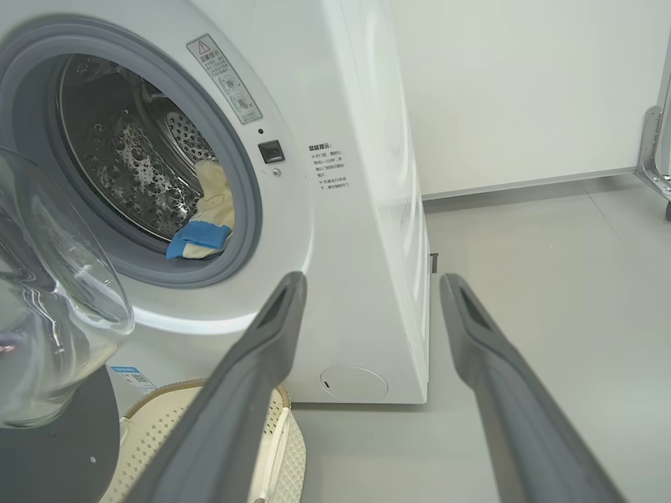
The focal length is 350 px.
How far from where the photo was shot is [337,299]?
408 mm

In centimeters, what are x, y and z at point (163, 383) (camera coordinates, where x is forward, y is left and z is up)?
(62.4, 30.3, -23.3)

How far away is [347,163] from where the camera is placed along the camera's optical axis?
302mm

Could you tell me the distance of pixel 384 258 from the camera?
0.358 meters

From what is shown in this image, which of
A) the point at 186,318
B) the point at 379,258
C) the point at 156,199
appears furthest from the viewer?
the point at 156,199

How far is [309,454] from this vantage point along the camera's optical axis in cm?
54.0

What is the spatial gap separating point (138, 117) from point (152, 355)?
44.8 centimetres

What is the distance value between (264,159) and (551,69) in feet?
2.345

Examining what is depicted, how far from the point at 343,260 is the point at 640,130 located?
84.5cm

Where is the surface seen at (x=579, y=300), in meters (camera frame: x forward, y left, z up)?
(0.621, -0.460, -0.093)

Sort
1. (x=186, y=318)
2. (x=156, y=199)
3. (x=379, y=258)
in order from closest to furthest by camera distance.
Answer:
(x=379, y=258)
(x=186, y=318)
(x=156, y=199)

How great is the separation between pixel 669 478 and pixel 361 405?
0.419 m

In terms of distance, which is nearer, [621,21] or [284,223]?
[284,223]

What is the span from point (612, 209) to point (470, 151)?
0.372 metres

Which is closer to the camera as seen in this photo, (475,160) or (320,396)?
(320,396)

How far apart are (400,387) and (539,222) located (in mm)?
597

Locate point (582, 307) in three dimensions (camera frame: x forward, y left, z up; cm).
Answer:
(60.7, -45.6, -10.4)

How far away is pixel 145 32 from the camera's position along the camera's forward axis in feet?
0.940

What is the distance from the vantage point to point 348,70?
0.273 meters

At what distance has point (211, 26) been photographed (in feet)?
0.888

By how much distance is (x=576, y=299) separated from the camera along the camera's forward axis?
2.051ft

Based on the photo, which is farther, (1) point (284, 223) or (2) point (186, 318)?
(2) point (186, 318)

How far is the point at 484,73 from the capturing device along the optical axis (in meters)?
0.731
